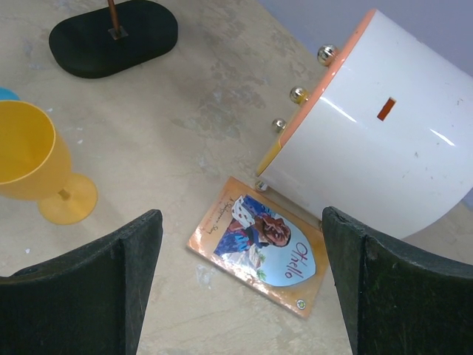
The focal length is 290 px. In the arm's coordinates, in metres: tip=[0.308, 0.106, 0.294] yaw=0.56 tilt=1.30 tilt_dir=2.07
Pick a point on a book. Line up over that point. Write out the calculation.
Book: at (248, 236)
Spot straight below the gripper: (195, 269)
Offset right in the picture ≈ 0.074 m
Offset up in the picture ≈ 0.049 m
Picture right, in the arm's axes = (cos(yaw), sin(yaw)) = (cos(0.56), sin(0.56)) = (0.847, 0.531)
Picture up, in the arm's axes = (-sin(yaw), cos(yaw)) = (-0.531, 0.847)
Move = offset right × picture right + offset up × picture up = 0.074 × (0.847, 0.531) + 0.049 × (-0.531, 0.847) = (0.037, 0.081) m
New position = tip + move = (0.308, 0.106) + (0.037, 0.081) = (0.345, 0.187) m
Distance to move = √(0.037² + 0.081²) = 0.089 m
Lined up before moving (within 0.02 m)? 0.089 ≥ 0.02, so no
